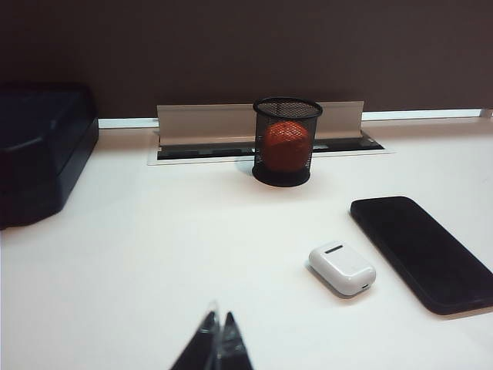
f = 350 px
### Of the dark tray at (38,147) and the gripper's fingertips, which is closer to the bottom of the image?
The gripper's fingertips are nearer the bottom of the image than the dark tray at (38,147).

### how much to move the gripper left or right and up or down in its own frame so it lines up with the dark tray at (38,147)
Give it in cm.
The gripper should go 20.9cm left and 5.9cm down.

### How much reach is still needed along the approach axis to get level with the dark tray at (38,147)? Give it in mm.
Something like 262mm.

